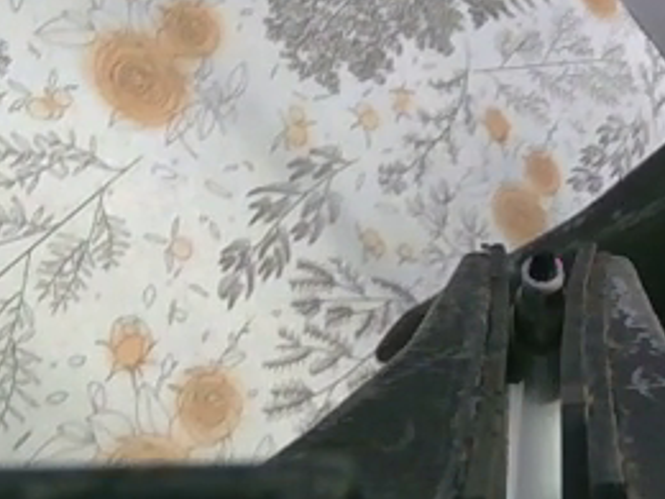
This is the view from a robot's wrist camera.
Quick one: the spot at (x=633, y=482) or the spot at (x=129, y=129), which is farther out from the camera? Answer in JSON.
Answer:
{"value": "spot at (x=129, y=129)"}
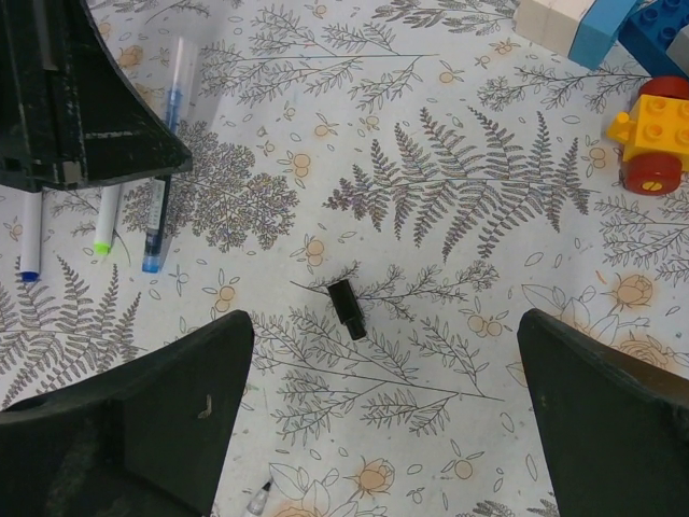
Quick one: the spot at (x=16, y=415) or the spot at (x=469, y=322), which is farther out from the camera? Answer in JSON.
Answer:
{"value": "spot at (x=469, y=322)"}
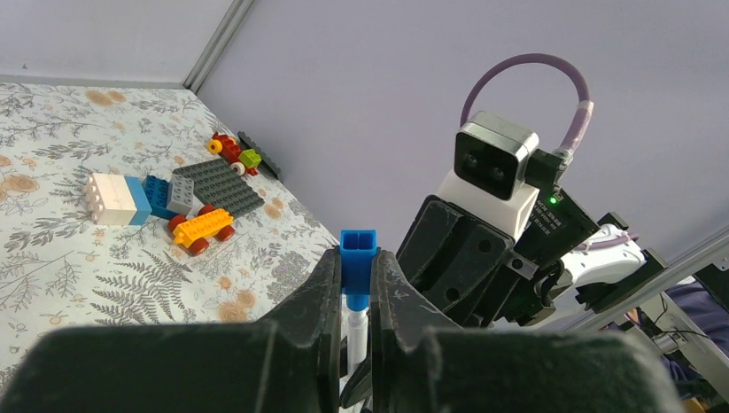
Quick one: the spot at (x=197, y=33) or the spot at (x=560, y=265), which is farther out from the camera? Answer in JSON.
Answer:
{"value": "spot at (x=197, y=33)"}
